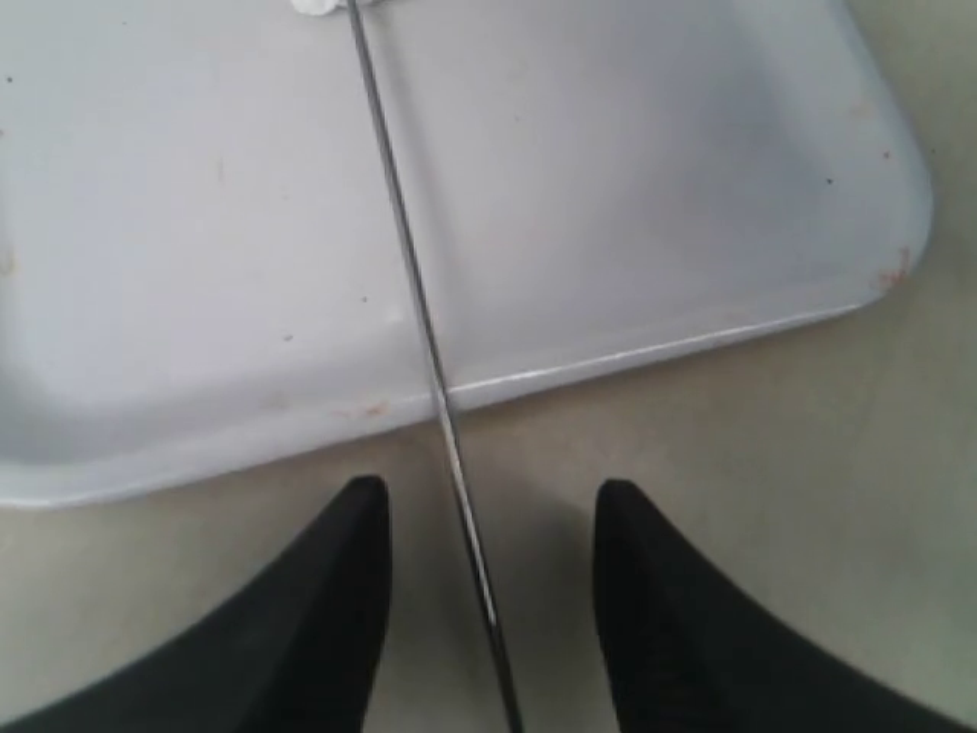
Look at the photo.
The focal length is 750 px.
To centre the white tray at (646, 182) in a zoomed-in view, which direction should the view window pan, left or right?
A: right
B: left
A
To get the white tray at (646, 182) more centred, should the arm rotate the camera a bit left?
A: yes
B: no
B
